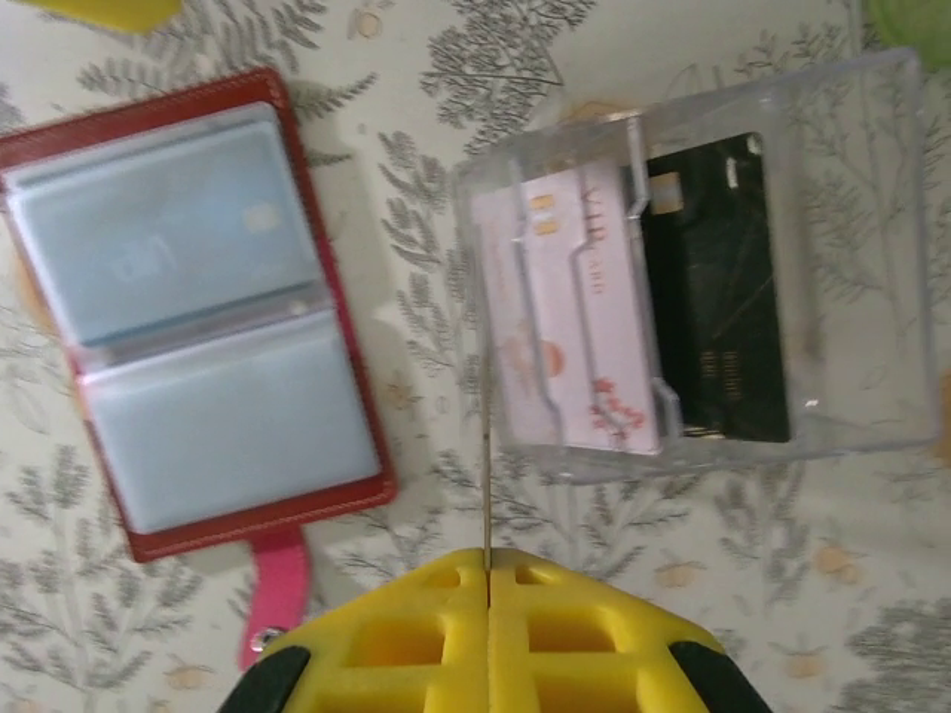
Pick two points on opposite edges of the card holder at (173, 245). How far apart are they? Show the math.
Physical size ≈ 15.5 cm
Opposite edges: (134, 106), (255, 533)
Size in pixels = sqrt((255 - 134)^2 + (533 - 106)^2) = 444 px
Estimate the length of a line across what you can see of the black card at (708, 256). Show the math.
Physical size ≈ 8.4 cm
Opposite edges: (698, 148), (727, 437)
Size in pixels = sqrt((727 - 698)^2 + (437 - 148)^2) = 290 px
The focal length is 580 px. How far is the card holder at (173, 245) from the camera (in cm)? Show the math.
Depth = focal length * physical size / size in pixels = 580 * 15.5 / 444 = 20.2 cm
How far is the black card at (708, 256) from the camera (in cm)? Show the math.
Depth = focal length * physical size / size in pixels = 580 * 8.4 / 290 = 16.8 cm
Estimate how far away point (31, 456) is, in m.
0.219
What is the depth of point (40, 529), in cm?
22.4
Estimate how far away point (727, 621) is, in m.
0.233
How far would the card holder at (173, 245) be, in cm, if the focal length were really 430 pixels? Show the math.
Depth = focal length * physical size / size in pixels = 430 * 15.5 / 444 = 15.0 cm
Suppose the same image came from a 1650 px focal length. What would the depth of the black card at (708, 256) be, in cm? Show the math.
Depth = focal length * physical size / size in pixels = 1650 * 8.4 / 290 = 47.8 cm
